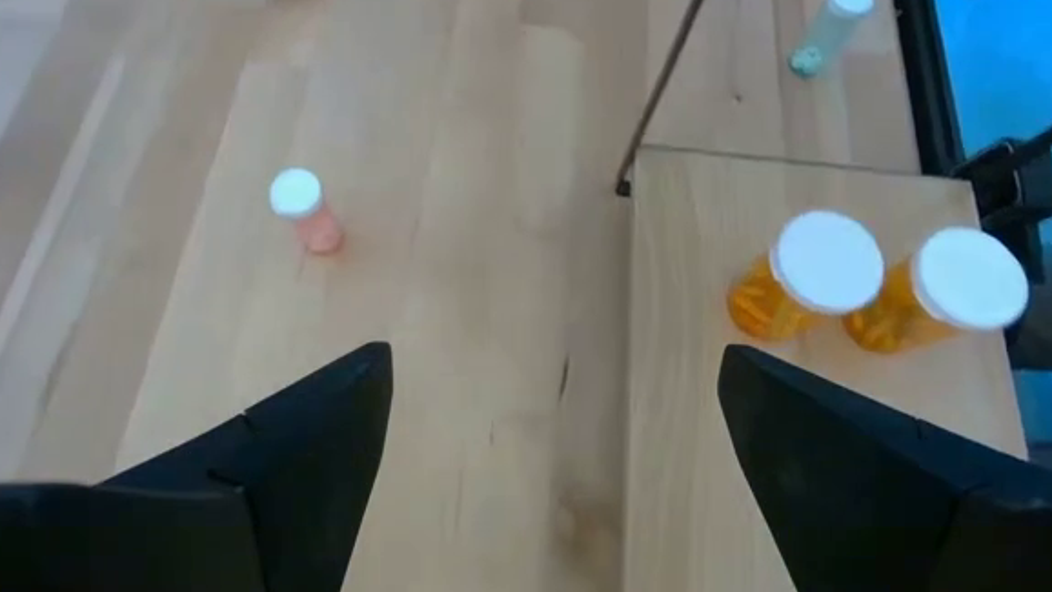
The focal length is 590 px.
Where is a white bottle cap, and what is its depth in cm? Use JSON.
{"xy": [827, 259], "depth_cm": 24.9}
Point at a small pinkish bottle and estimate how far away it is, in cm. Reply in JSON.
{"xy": [297, 188], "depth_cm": 30.9}
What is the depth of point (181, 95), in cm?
40.2
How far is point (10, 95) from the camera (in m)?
0.398
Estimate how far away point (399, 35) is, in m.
0.425
